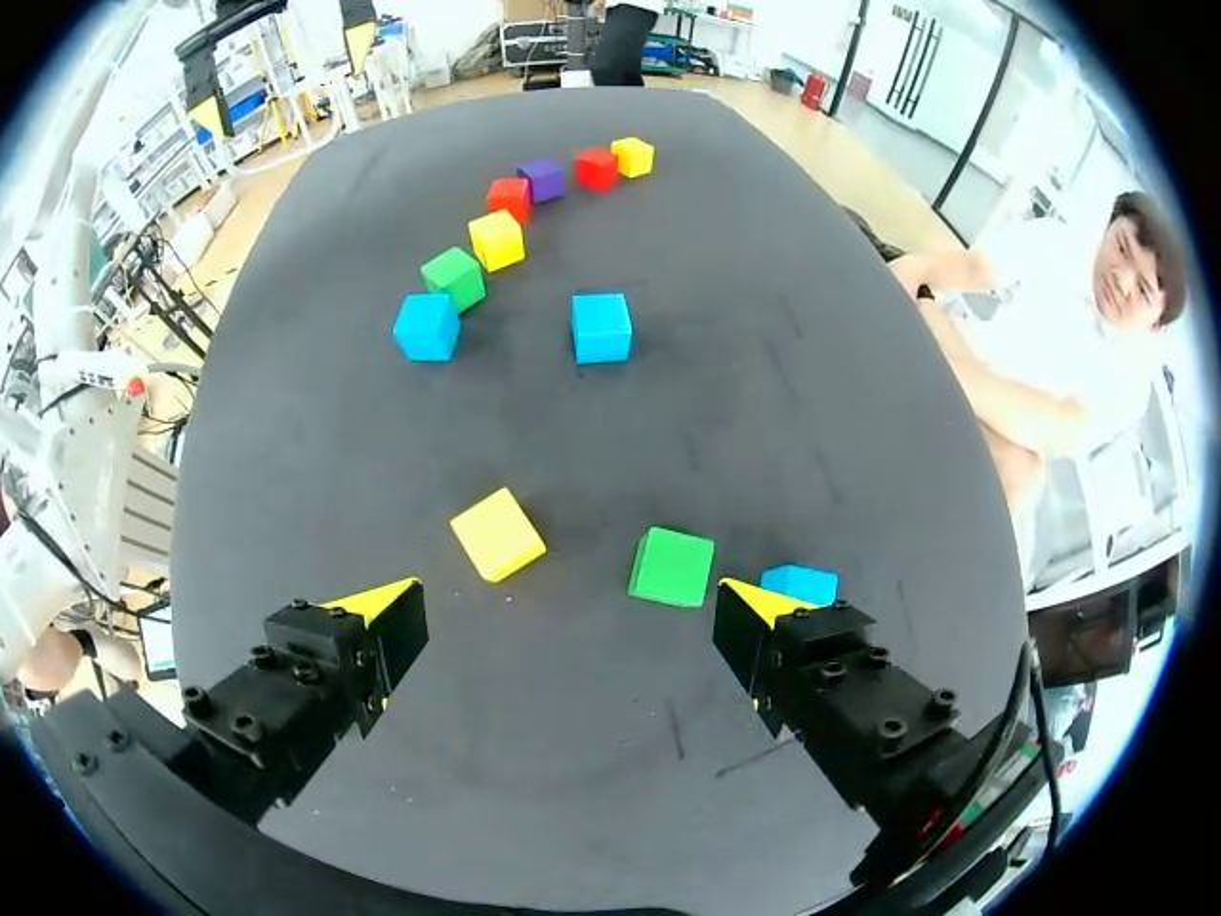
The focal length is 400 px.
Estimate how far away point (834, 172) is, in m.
1.873
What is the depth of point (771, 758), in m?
0.146
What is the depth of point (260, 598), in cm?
17.1
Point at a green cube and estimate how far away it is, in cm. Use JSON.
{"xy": [672, 567], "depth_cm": 16.2}
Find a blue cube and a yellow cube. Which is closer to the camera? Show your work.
Blue cube: at (600, 315), depth ≈ 21.5 cm
Yellow cube: at (493, 529), depth ≈ 16.6 cm
Compare the depths: 16.6 < 21.5
Closer to the camera: yellow cube
